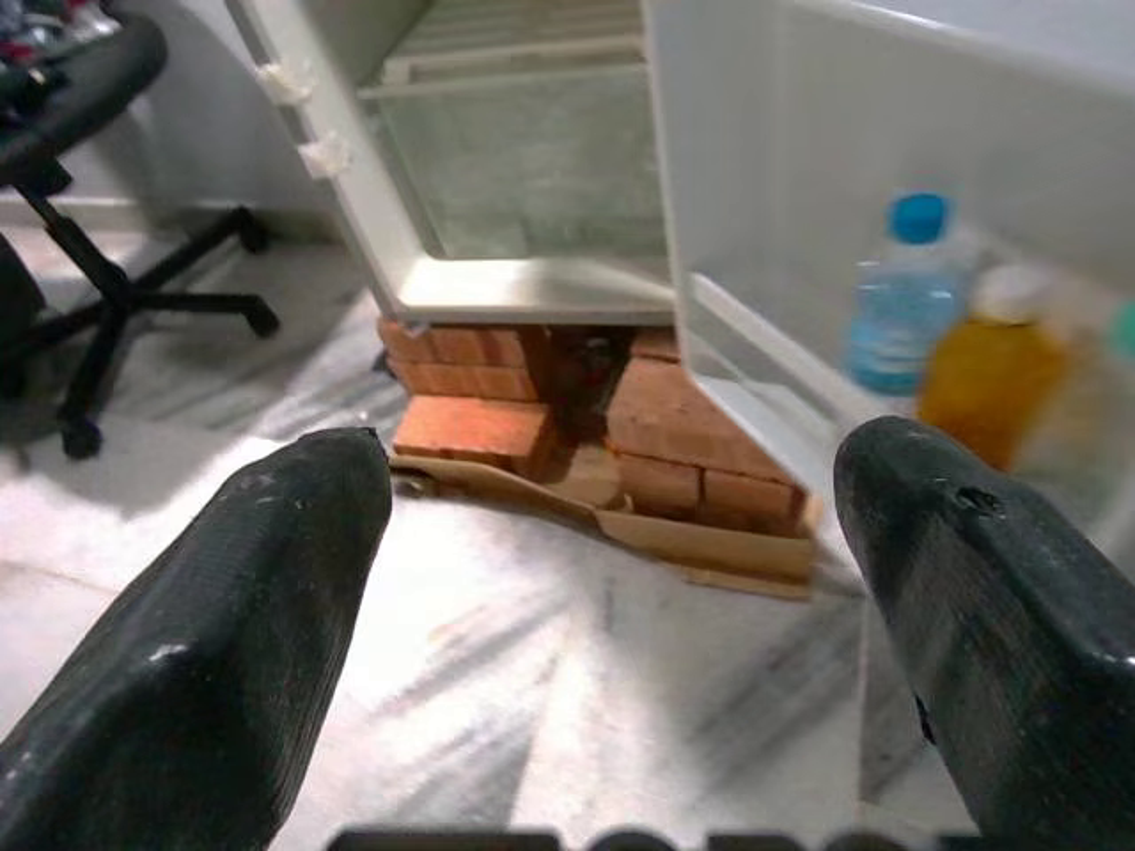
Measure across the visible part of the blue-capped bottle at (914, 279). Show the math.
Actual size ≈ 13.0 cm
Edges: (893, 394), (930, 193)
Size in pixels = sqrt((930 - 893)^2 + (394 - 193)^2) = 204 px
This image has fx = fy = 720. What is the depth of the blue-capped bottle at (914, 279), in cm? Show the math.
Depth = focal length * actual size / size in pixels = 720 * 13.0 / 204 = 45.9 cm
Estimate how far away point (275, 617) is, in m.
0.07
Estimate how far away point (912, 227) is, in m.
0.42
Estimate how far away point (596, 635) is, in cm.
84.3
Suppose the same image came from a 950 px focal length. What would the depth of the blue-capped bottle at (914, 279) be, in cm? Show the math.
Depth = focal length * actual size / size in pixels = 950 * 13.0 / 204 = 60.5 cm
